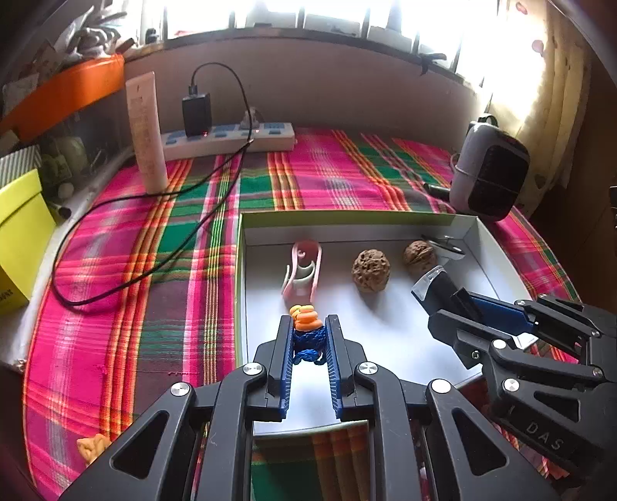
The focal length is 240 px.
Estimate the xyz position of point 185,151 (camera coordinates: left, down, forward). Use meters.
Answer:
(0.185, -0.166, 0.296)

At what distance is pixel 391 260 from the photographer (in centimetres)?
19.9

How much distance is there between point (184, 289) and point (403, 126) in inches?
22.99

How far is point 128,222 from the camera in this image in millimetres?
202

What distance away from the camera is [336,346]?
92 millimetres

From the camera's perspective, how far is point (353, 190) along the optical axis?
26.7 cm

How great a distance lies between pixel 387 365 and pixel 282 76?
1.661ft

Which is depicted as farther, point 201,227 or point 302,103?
point 302,103

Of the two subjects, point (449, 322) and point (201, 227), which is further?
point (201, 227)

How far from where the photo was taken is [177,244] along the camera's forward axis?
18.9 centimetres

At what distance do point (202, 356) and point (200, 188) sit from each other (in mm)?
196

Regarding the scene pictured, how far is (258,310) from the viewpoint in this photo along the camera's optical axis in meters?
0.156

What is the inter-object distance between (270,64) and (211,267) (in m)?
0.427

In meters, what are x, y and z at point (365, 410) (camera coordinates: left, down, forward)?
(-0.019, 0.048, 0.065)

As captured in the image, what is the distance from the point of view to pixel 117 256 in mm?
171

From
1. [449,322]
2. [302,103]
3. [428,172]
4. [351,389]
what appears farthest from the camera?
[302,103]

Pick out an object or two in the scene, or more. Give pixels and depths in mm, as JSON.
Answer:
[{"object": "small heater", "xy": [488, 170], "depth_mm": 214}, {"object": "charger", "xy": [196, 114], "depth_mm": 281}, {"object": "pink clip", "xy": [303, 270], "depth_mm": 165}, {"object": "white tray", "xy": [469, 235], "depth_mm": 223}, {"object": "plaid cloth", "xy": [328, 174], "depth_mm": 295}, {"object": "cream tube", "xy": [147, 131], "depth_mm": 185}]

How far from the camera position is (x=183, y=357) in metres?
0.129
